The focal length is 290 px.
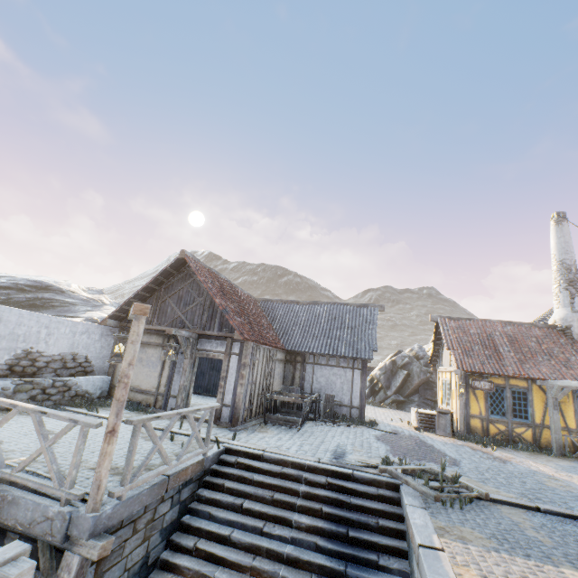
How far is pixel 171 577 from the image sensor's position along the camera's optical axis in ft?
17.2

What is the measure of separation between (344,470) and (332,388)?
7579 mm

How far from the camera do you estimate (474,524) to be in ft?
16.9

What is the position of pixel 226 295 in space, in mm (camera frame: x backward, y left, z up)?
(-11875, 2579, -278)

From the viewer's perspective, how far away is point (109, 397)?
11.3 meters

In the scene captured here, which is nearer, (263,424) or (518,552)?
(518,552)

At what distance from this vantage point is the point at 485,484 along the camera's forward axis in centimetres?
720

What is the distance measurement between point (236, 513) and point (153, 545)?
5.45ft

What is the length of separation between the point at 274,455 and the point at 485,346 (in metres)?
12.2

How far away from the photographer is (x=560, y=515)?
19.3 ft

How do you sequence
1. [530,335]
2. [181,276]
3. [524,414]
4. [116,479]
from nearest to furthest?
1. [116,479]
2. [181,276]
3. [524,414]
4. [530,335]

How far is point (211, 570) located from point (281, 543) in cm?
133

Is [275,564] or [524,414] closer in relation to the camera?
[275,564]

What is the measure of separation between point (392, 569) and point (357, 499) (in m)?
1.25

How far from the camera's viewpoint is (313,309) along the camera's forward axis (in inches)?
666

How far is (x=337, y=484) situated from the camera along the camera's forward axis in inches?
260

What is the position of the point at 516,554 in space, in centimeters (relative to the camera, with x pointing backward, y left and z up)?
(-436, -343, -400)

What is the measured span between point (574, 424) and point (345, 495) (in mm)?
12010

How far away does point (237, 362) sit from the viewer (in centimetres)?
1038

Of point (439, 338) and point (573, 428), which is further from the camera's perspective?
point (439, 338)

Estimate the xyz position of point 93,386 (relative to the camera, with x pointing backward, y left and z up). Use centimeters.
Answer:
(-1082, 732, -367)

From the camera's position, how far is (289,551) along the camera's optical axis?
5457 millimetres

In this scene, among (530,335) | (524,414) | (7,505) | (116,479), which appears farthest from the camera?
(530,335)
